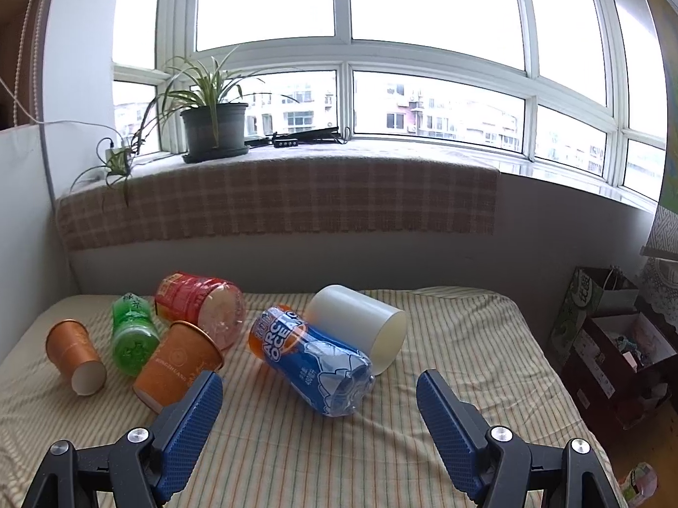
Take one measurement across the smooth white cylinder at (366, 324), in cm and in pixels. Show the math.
Real size ≈ 10.8 cm
Edges: (322, 289), (399, 351)
Size in pixels = √((399 - 322)² + (351 - 289)²) = 99 px
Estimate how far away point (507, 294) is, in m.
0.571
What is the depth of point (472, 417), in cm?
7.8
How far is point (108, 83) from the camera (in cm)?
54.2
